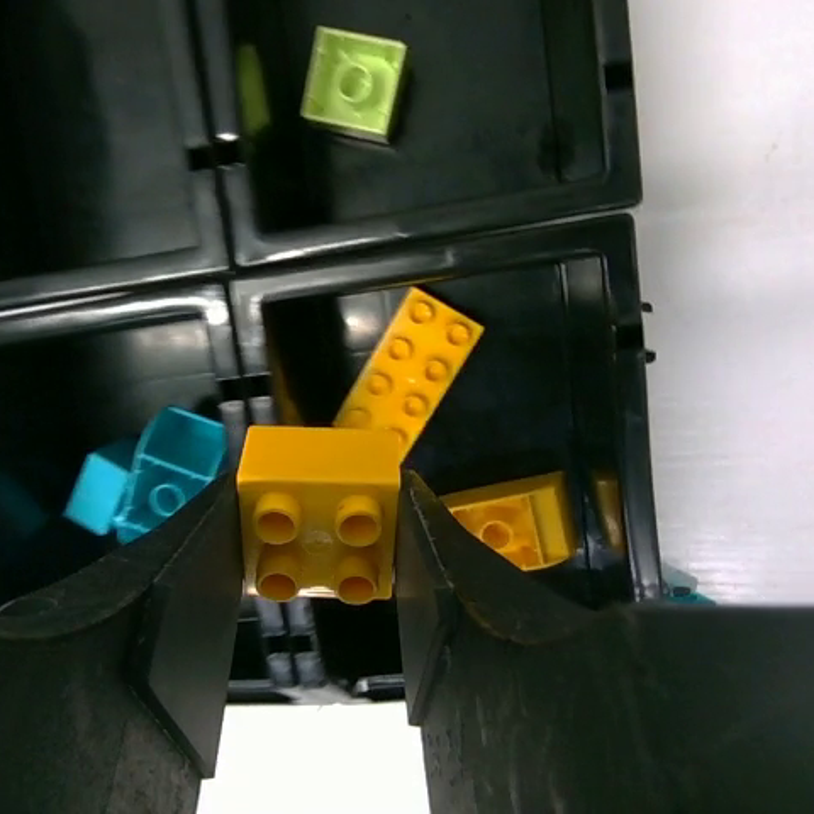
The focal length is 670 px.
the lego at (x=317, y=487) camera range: 13 cm.
